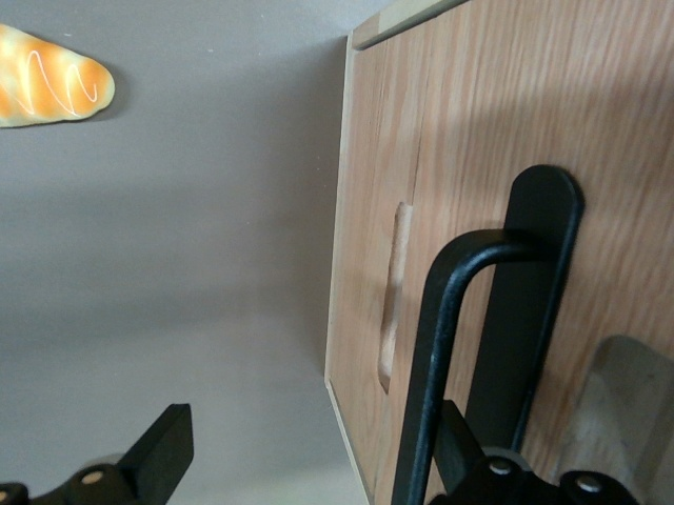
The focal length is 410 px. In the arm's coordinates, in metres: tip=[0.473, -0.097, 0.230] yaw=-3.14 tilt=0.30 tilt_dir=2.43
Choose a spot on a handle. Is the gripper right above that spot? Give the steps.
Handle: pixel (442, 346)
Going straight down, the gripper lands at: (267, 230)
Offset right in the picture: about 0.036 m
Offset up in the picture: about 0.036 m, ignoring height (the point only appears below the landing spot because of the viewpoint)
Picture right, in the arm's axes = (cos(yaw), sin(yaw)) = (cos(-3.14), sin(-3.14)) = (-1.000, -0.002)
Picture up, in the arm's axes = (-sin(yaw), cos(yaw)) = (0.002, -1.000)
Move = offset right * picture right + offset up * picture up = 0.036 * (-1.000, -0.002) + 0.036 * (0.002, -1.000) = (-0.036, -0.036) m
Target = tip + move = (0.473, -0.097) + (-0.036, -0.036) = (0.437, -0.133) m
Distance to move = sqrt((-0.036)^2 + (-0.036)^2) = 0.051 m
Lined up (within 0.02 m)? 0.051 >= 0.02, so no
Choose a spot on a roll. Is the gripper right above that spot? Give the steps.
Roll: pixel (48, 78)
Going straight down, the gripper lands at: (267, 230)
Offset right in the picture: about -0.138 m
Offset up in the picture: about 0.124 m
Picture right, in the arm's axes = (cos(yaw), sin(yaw)) = (cos(-3.14), sin(-3.14)) = (-1.000, -0.002)
Picture up, in the arm's axes = (-sin(yaw), cos(yaw)) = (0.002, -1.000)
Move = offset right * picture right + offset up * picture up = -0.138 * (-1.000, -0.002) + 0.124 * (0.002, -1.000) = (0.138, -0.124) m
Target = tip + move = (0.473, -0.097) + (0.138, -0.124) = (0.611, -0.221) m
Distance to move = sqrt(0.138^2 + (-0.124)^2) = 0.186 m
Lined up (within 0.02 m)? 0.186 >= 0.02, so no
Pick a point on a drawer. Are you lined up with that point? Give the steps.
Drawer: pixel (463, 136)
Going straight down, the gripper lands at: (267, 230)
Offset right in the picture: about 0.071 m
Offset up in the picture: about 0.094 m
Picture right, in the arm's axes = (cos(yaw), sin(yaw)) = (cos(-3.14), sin(-3.14)) = (-1.000, -0.002)
Picture up, in the arm's axes = (-sin(yaw), cos(yaw)) = (0.002, -1.000)
Move = offset right * picture right + offset up * picture up = 0.071 * (-1.000, -0.002) + 0.094 * (0.002, -1.000) = (-0.071, -0.094) m
Target = tip + move = (0.473, -0.097) + (-0.071, -0.094) = (0.402, -0.191) m
Distance to move = sqrt((-0.071)^2 + (-0.094)^2) = 0.118 m
Lined up (within 0.02 m)? 0.118 >= 0.02, so no
